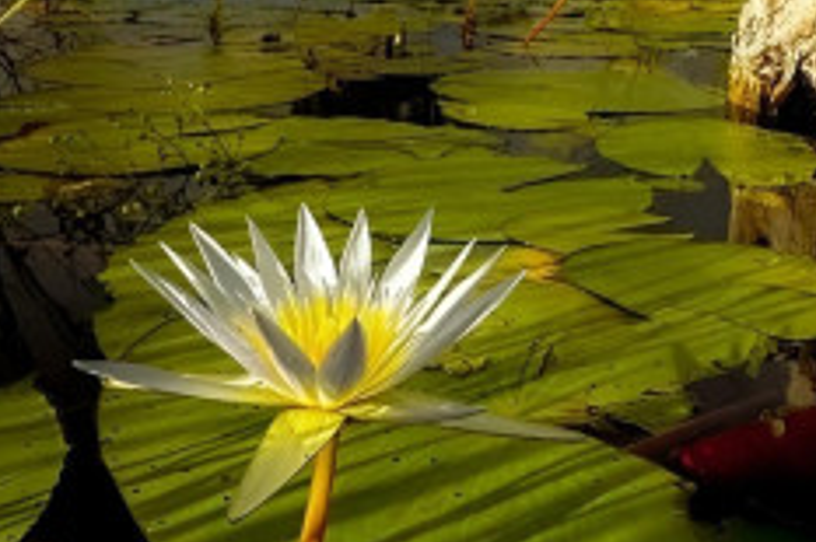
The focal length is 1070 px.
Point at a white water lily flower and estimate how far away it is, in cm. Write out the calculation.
Pixel: (323, 340)
Edges: (82, 361), (576, 431)
Size in pixels = sqrt((576 - 82)**2 + (431 - 361)**2) = 499 px
True size ~ 14.6 cm
Distance = focal length * true size / size in pixels = 1070 * 14.6 / 499 = 31.3 cm
